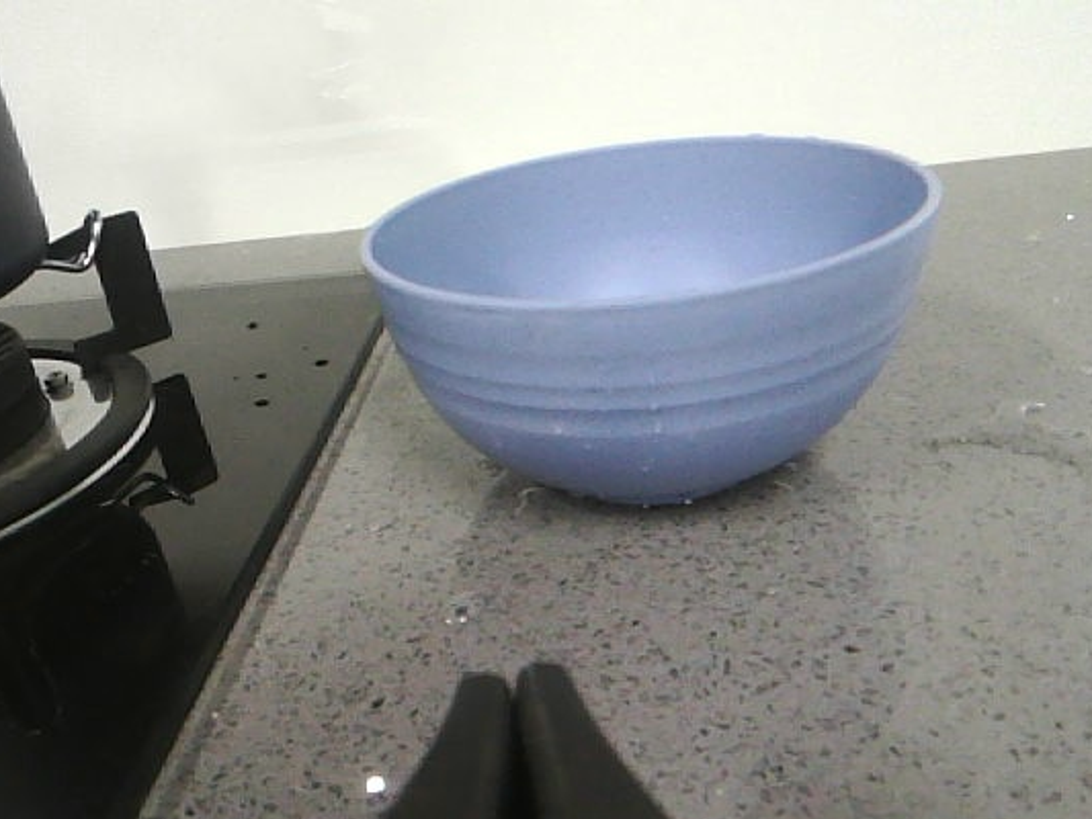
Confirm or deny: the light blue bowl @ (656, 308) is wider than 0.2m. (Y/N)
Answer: N
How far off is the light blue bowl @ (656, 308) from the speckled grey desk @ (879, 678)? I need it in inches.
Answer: 3.5in
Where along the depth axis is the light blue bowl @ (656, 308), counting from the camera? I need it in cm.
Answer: 20.4cm
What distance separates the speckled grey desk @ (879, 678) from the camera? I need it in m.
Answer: 0.208m
